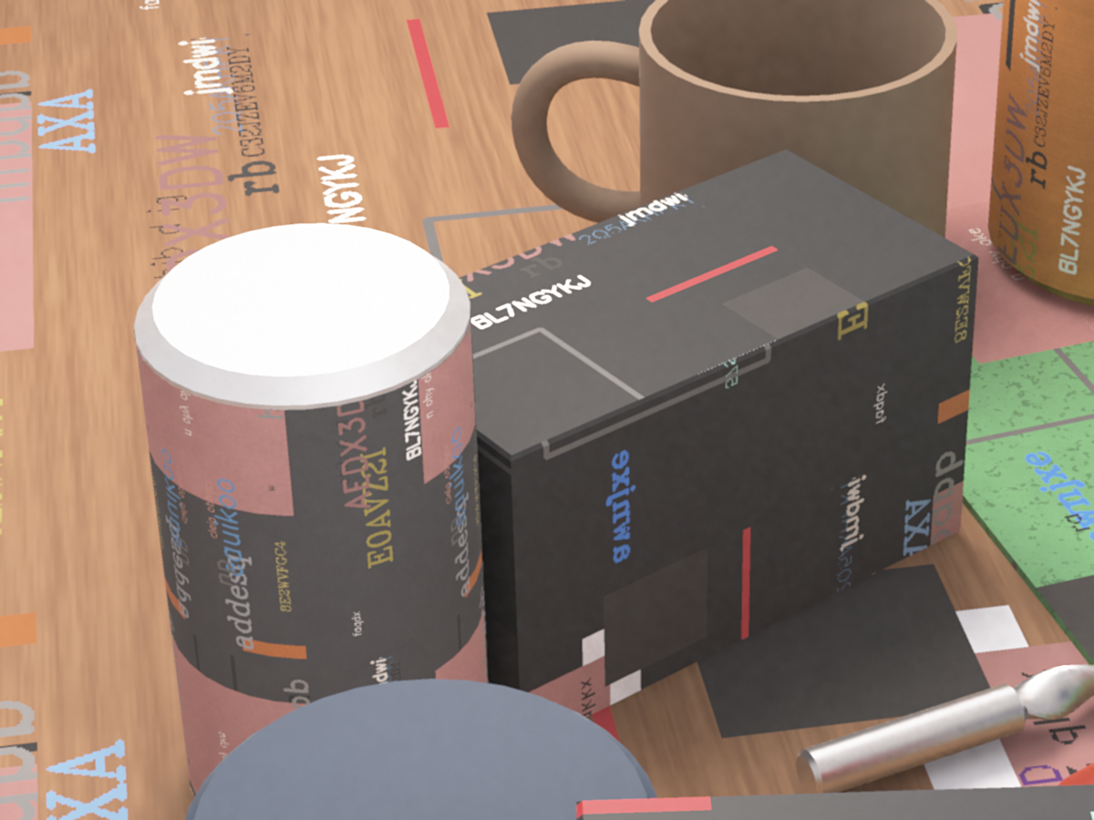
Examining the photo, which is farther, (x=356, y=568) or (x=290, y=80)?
(x=290, y=80)

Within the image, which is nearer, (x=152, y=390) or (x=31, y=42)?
(x=152, y=390)

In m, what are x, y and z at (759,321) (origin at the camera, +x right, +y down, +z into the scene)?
(0.047, -0.020, 0.628)

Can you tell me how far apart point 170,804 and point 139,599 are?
76 millimetres

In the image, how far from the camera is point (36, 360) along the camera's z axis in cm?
77.0

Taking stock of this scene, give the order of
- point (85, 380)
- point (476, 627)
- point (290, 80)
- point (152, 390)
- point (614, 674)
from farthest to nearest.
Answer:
point (290, 80)
point (85, 380)
point (614, 674)
point (476, 627)
point (152, 390)

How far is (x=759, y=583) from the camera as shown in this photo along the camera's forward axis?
0.65 meters

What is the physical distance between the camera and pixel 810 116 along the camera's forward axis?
716mm

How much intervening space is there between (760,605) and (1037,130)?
17.4 centimetres

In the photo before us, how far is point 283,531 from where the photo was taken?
54.7cm

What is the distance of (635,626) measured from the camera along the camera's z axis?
633 millimetres

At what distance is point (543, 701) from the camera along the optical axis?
0.45 m

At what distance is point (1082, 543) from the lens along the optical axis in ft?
2.24

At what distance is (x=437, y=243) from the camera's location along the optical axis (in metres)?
0.82

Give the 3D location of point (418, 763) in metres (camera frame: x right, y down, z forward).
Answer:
(-0.020, 0.054, 0.438)

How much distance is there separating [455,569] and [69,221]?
0.30 metres

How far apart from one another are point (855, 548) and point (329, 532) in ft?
0.55
